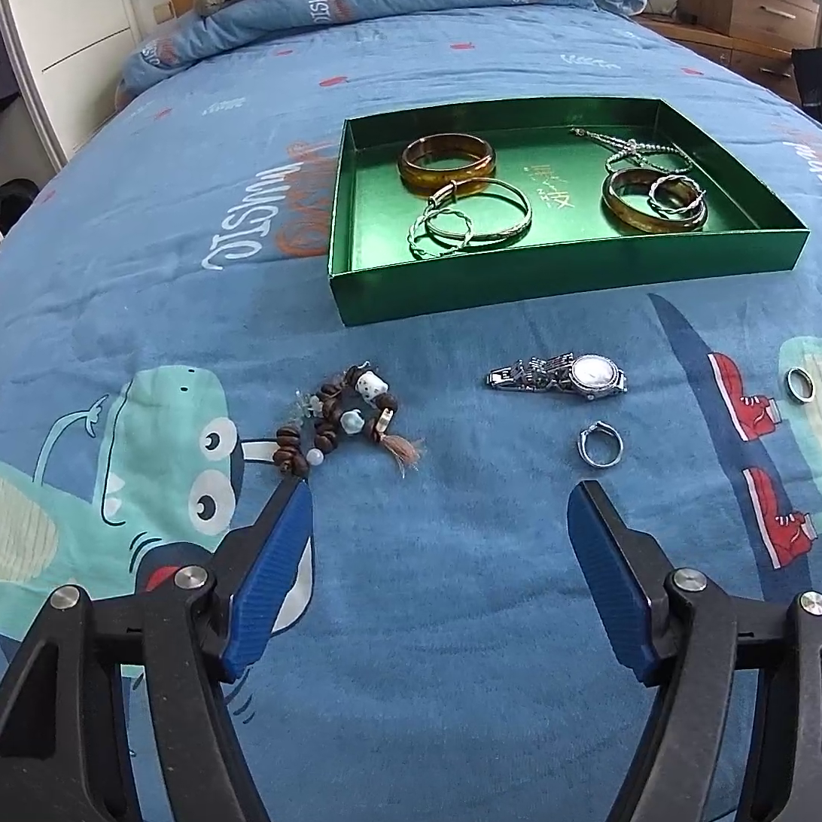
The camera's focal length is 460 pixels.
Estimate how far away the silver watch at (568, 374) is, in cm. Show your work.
Actual size: about 5.7 cm
Opposite edges: (506, 367), (625, 381)
Apparent size = sqrt((625 - 506)^2 + (381 - 367)^2) = 120 px
Distance = focal length * actual size / apparent size = 460 * 5.7 / 120 = 21.9 cm
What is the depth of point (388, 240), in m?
0.29
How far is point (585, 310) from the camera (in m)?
0.23
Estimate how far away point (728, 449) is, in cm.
18.0
